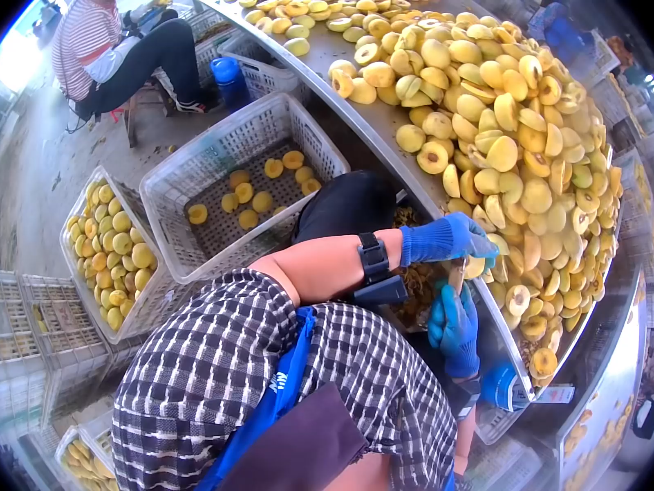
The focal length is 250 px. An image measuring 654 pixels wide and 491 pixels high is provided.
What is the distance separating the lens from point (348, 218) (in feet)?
1.454

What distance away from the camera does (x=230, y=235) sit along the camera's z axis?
0.847 meters

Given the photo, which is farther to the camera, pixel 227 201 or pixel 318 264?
pixel 227 201

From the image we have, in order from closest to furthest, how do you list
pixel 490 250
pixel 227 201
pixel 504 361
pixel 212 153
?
pixel 490 250 → pixel 504 361 → pixel 212 153 → pixel 227 201

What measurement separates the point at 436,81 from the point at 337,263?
425mm

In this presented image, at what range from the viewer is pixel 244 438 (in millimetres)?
111

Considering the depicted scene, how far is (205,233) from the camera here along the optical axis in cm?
83.4

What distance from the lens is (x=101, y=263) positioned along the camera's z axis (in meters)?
0.560

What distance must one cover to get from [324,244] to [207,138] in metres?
0.545

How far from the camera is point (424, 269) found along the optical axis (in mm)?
791

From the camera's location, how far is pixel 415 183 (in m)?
0.422

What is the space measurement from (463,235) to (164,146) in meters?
1.156

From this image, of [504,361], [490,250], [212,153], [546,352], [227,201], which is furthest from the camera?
[227,201]

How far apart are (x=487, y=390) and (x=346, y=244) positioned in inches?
29.03

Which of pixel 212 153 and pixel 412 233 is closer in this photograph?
pixel 412 233

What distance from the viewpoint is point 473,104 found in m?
0.367

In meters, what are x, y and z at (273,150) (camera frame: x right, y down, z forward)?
(-0.203, -0.362, 0.895)

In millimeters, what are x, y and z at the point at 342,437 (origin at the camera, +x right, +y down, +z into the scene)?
(11, 131, 136)

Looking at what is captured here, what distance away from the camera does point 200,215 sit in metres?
0.807

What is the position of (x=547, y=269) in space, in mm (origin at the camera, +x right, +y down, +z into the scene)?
(513, 50, 415)

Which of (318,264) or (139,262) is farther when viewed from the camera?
(139,262)

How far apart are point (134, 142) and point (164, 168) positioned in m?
0.602

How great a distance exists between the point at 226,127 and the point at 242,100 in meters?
0.371
